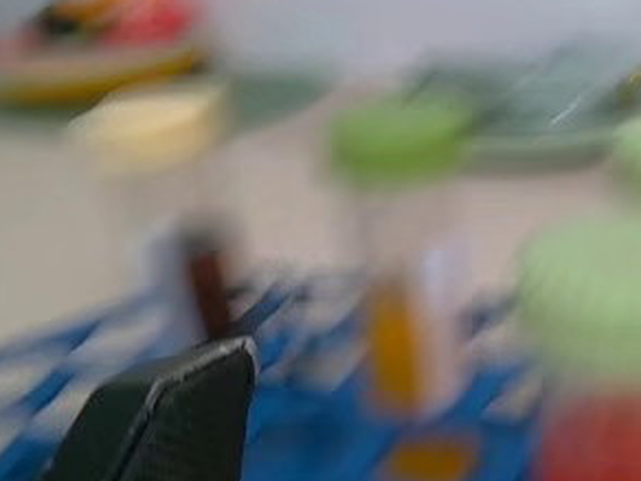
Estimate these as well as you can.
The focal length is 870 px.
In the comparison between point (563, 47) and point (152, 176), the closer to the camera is point (152, 176).
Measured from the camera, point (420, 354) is 21 centimetres away.
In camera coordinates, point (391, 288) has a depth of 20 centimetres.
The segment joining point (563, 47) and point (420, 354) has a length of 48 centimetres.
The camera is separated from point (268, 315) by 29 centimetres.
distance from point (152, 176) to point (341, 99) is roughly 54 centimetres
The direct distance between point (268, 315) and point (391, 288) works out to 9 centimetres.
